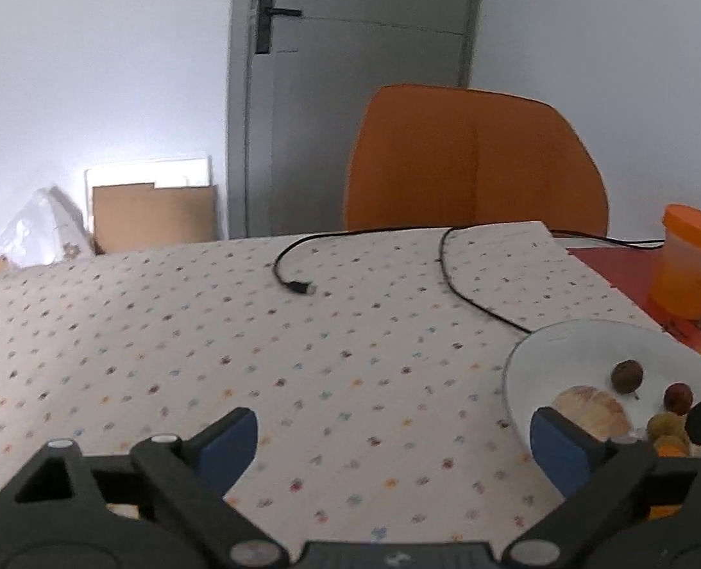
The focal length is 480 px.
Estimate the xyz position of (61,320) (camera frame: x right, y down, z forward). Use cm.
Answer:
(-25.7, 2.9, 36.7)

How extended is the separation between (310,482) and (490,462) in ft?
0.35

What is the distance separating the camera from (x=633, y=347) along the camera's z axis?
0.33 metres

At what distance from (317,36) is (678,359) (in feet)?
4.99

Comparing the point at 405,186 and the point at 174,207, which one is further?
the point at 174,207

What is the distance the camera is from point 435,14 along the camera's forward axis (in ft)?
4.99

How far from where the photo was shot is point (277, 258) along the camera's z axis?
46.7cm

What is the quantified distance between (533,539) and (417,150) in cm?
69.9

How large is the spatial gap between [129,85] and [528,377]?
1582 mm

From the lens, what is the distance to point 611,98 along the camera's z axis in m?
1.01

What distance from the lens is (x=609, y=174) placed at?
1.07m

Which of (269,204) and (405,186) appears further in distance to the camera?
(269,204)

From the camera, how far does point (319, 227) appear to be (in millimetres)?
1806

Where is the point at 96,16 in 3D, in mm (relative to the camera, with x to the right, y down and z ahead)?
(-865, -887, 1241)

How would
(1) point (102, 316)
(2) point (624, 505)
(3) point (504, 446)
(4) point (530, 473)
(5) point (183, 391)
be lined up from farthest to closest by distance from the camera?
(1) point (102, 316)
(5) point (183, 391)
(3) point (504, 446)
(4) point (530, 473)
(2) point (624, 505)

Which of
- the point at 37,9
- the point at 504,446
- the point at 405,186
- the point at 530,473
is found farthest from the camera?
the point at 37,9

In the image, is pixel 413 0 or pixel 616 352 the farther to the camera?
pixel 413 0

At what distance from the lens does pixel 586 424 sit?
0.27 m

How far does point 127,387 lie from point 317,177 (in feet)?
4.87

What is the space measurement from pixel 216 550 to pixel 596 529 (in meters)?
0.06

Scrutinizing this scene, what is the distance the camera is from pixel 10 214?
1.45 m

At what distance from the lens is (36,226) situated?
1288 mm

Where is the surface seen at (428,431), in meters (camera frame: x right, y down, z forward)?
(0.047, 0.092, 0.285)
